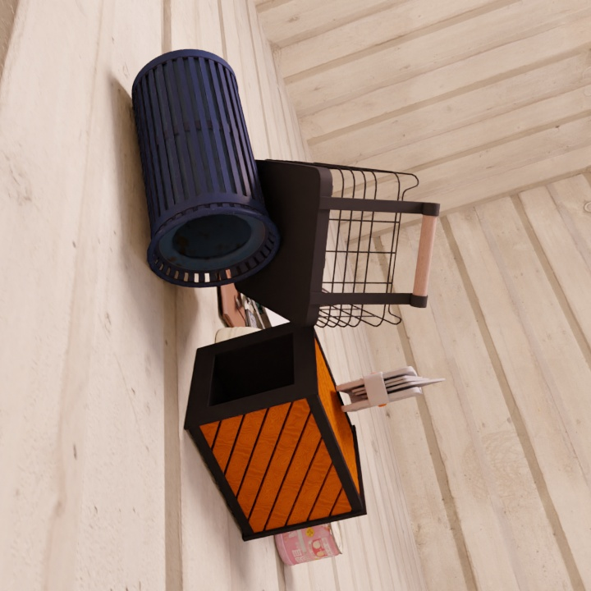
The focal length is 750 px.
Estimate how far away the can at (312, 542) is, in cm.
97.1
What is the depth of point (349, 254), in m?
0.783
